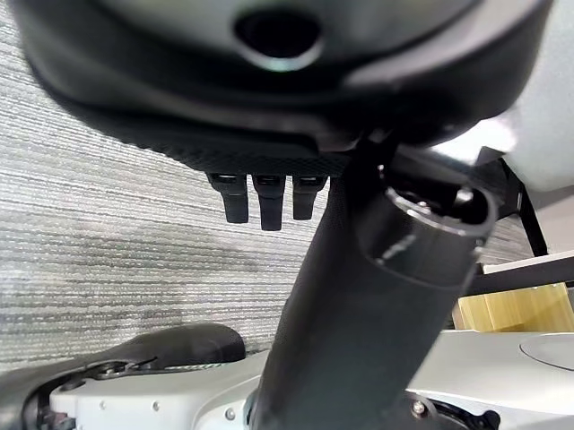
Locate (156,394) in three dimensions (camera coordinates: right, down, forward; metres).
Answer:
(-0.070, 0.083, 0.134)

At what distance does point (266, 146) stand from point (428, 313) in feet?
0.158

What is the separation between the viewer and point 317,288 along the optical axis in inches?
2.38

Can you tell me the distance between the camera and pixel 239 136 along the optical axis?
0.185 feet

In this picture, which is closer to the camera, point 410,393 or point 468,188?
point 468,188

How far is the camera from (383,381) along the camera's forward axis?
63mm

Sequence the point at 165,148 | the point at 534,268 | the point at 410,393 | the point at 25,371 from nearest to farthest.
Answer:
the point at 165,148 < the point at 410,393 < the point at 25,371 < the point at 534,268

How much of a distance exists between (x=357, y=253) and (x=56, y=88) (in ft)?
0.208

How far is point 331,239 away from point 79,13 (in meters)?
0.054

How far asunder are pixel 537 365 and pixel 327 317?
123 mm

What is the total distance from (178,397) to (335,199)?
0.424ft

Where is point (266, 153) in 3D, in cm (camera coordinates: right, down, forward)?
(-0.8, -1.7, 6.5)

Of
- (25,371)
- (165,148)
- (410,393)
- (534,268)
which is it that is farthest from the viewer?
(534,268)

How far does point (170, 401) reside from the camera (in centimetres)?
12.8

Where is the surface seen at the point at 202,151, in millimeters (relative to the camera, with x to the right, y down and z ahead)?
(-23, -18, 65)

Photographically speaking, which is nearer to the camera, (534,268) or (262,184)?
(262,184)

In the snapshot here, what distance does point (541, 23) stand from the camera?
0.203 ft

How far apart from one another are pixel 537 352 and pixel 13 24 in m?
0.495

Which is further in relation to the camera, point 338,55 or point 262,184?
point 262,184

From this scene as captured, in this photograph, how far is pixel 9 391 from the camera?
0.140m

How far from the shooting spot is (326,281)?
5.9cm

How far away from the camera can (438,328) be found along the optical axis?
2.27 inches

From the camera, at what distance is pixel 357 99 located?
4.9 centimetres
